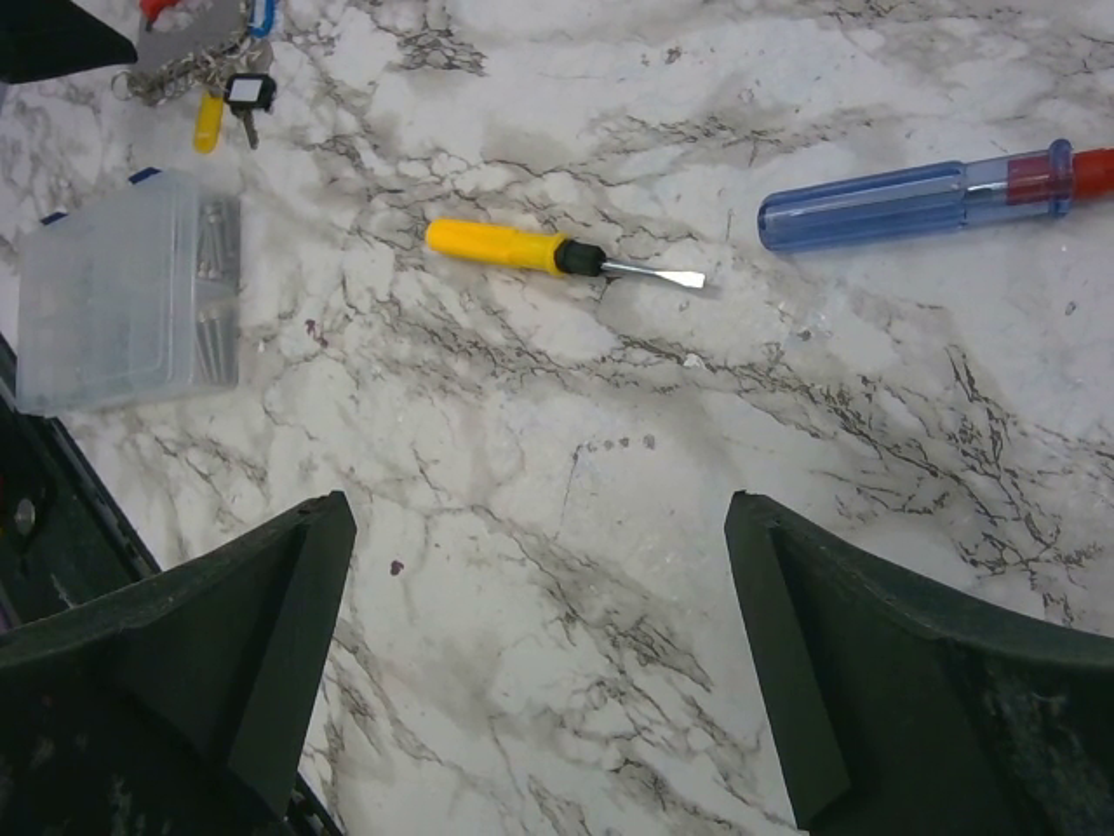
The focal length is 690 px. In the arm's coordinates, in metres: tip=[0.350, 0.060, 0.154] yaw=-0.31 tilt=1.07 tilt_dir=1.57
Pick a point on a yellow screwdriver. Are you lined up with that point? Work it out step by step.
Yellow screwdriver: pixel (514, 249)
Going straight down, the gripper lands at: (723, 506)
Error right in the image ≈ -0.085 m
Error up in the image ≈ 0.117 m
Image right, in the arm's axes = (cos(yaw), sin(yaw)) = (cos(-0.31), sin(-0.31)) = (0.952, -0.305)
Image up, in the arm's axes = (-sin(yaw), cos(yaw)) = (0.305, 0.952)
Move = error right × image right + error up × image up = -0.085 × (0.952, -0.305) + 0.117 × (0.305, 0.952) = (-0.045, 0.137) m
Goal = tip + move = (0.350, 0.060) + (-0.045, 0.137) = (0.305, 0.197) m
Distance to move = √((-0.045)² + 0.137²) = 0.144 m
Lined up (within 0.02 m)? 0.144 ≥ 0.02, so no
